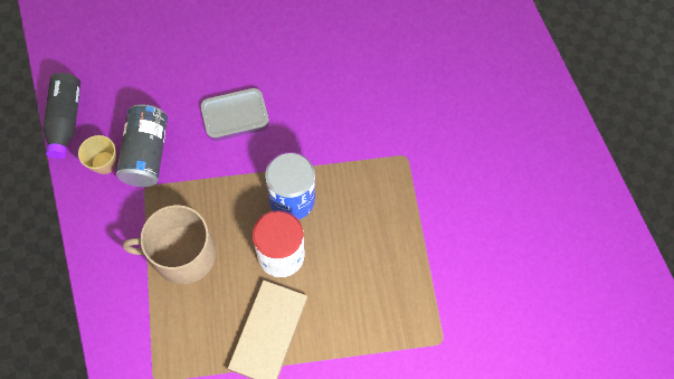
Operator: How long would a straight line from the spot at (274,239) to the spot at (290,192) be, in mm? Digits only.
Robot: 76
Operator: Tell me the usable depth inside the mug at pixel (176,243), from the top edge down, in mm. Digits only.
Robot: 86
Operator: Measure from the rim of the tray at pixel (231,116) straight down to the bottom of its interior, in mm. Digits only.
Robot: 8
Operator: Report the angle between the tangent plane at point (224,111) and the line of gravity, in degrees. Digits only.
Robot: 90
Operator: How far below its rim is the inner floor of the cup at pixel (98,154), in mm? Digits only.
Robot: 40
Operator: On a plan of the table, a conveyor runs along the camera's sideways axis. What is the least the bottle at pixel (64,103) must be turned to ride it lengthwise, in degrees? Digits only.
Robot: 88
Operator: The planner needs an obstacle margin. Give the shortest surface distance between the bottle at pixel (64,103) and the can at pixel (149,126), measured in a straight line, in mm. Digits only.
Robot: 87
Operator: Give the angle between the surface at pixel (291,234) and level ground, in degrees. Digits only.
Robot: 0
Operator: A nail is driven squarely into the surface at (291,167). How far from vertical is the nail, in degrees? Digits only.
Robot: 0
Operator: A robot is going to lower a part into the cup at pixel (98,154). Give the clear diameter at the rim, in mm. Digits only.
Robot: 55
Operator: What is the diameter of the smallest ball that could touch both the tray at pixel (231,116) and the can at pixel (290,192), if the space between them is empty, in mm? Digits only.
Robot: 101
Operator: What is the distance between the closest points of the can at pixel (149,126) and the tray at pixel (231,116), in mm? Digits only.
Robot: 58
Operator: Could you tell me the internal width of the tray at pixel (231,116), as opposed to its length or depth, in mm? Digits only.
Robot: 65
